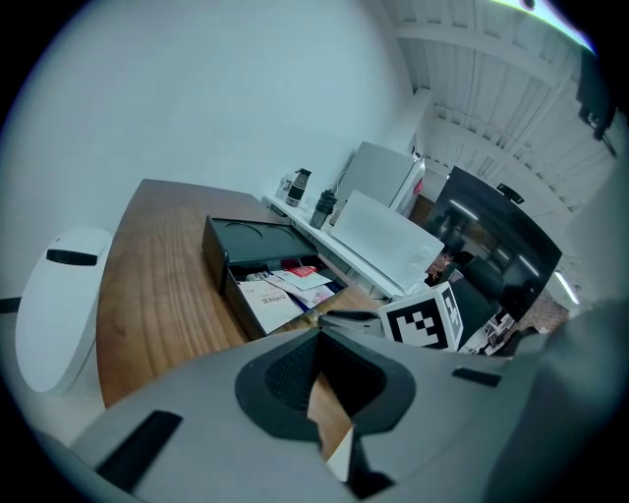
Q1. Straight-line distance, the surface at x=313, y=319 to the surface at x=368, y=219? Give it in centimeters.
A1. 48.8 centimetres.

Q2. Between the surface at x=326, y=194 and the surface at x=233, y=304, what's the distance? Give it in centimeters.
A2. 61.9 centimetres.

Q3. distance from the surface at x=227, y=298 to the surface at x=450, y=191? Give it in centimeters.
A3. 147.2 centimetres.

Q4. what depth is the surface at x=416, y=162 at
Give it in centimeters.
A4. 85.6 centimetres.

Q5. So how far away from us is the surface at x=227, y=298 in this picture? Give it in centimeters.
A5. 22.2 centimetres.

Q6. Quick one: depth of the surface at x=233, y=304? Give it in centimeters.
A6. 20.9 centimetres.

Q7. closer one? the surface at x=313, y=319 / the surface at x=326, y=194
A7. The surface at x=313, y=319.

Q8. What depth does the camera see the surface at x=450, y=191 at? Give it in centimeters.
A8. 88.1 centimetres.

